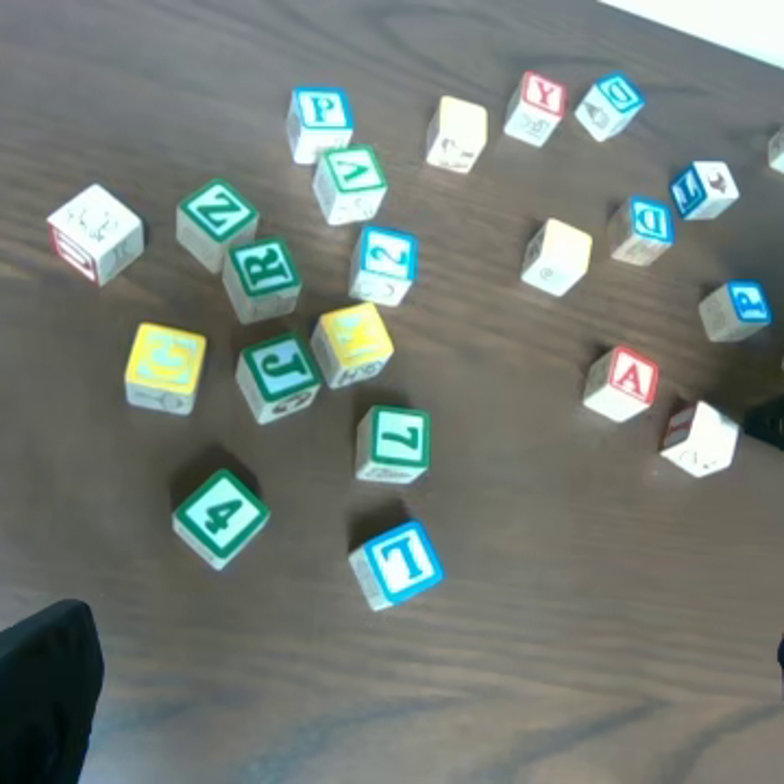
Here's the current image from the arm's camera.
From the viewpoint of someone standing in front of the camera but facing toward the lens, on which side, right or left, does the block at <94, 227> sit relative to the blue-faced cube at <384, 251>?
right

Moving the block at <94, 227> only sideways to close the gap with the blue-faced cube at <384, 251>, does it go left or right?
right

